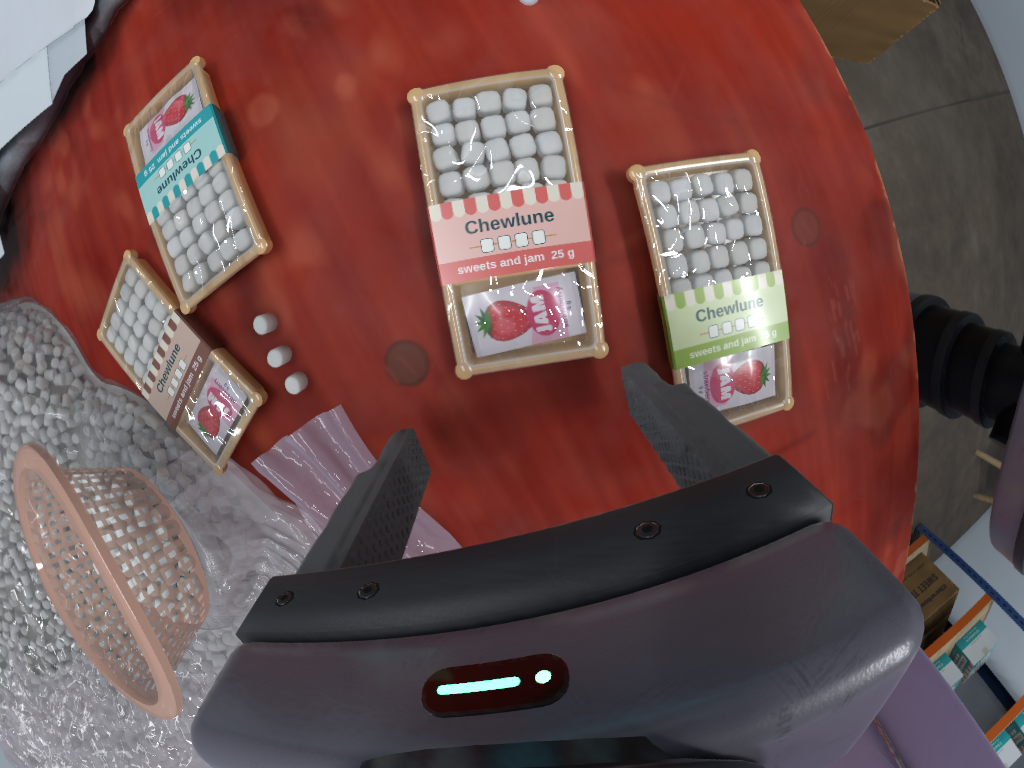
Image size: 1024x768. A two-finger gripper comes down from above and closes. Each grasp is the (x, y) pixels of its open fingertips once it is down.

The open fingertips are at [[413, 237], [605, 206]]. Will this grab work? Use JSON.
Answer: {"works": true}

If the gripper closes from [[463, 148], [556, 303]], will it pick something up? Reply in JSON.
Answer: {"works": false, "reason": "too_narrow"}

